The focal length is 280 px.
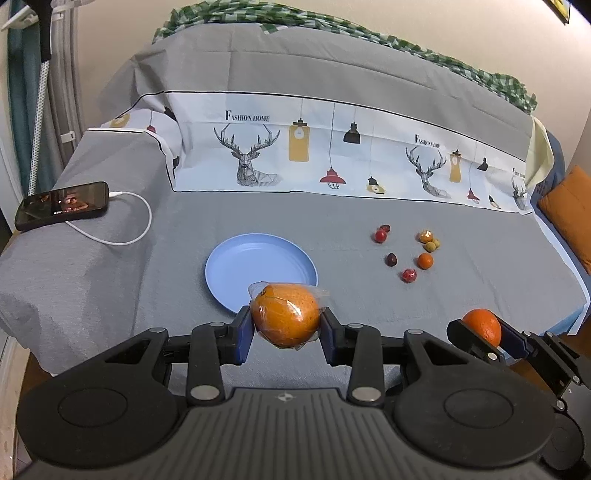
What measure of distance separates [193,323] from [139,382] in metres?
0.383

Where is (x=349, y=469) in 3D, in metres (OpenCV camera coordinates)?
(0.011, 0.041, 0.037)

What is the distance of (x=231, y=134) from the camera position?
0.732 m

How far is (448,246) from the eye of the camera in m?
0.665

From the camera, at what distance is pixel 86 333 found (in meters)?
0.241

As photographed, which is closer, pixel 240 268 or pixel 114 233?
pixel 114 233

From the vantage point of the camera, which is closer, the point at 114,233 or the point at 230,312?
the point at 114,233

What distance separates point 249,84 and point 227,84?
0.063m

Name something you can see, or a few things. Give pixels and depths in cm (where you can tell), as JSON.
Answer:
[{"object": "bare orange", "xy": [482, 327], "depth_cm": 15.9}, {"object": "white cable", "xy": [150, 215]}, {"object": "plastic-wrapped orange", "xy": [285, 314], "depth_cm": 12.2}, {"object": "grey-covered table", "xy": [148, 266], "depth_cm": 47.2}, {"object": "phone", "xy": [63, 205], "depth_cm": 30.5}, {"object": "empty blue plate", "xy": [255, 266], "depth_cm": 51.8}]

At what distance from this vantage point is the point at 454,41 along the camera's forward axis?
721mm

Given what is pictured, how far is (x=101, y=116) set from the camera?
65.6cm

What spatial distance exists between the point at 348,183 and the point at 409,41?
0.657 metres

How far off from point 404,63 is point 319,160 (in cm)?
46.0

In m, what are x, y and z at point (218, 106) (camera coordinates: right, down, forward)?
(-0.195, -0.395, 0.688)

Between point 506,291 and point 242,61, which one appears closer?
point 506,291

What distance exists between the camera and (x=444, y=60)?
0.750 meters

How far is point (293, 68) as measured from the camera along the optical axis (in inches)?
26.66

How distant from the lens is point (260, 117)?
73.5 centimetres
